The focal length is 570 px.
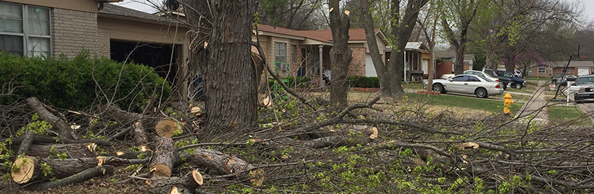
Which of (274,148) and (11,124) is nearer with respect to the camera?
(274,148)

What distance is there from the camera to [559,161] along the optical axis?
5731 millimetres

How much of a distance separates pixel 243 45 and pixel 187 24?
97 cm

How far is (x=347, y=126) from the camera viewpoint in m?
6.98

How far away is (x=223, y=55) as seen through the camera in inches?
272

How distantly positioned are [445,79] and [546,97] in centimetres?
565

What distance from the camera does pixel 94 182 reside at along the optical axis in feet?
17.8

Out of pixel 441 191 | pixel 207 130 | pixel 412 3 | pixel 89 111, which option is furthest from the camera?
pixel 412 3

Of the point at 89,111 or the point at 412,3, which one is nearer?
the point at 89,111

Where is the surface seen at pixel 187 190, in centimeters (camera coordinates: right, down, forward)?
(-92, 79, 493)

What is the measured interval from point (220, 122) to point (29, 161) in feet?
7.62

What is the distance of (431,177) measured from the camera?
599 centimetres

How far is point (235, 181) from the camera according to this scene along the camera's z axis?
16.8ft

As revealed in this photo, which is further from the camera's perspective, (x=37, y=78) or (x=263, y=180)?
(x=37, y=78)

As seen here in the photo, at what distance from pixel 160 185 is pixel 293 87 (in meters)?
4.56

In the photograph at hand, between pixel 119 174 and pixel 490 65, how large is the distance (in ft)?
157

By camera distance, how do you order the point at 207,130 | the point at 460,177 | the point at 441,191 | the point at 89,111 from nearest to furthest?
1. the point at 441,191
2. the point at 460,177
3. the point at 207,130
4. the point at 89,111

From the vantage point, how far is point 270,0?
36462 mm

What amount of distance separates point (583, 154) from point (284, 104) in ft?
12.9

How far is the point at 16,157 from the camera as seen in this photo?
4915 millimetres

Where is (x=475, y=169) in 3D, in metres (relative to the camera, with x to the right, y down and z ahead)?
(1.80, 0.74, 5.65)

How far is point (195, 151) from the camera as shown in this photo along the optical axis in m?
5.48

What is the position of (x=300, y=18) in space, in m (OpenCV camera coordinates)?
(0.34, -6.14, 44.74)
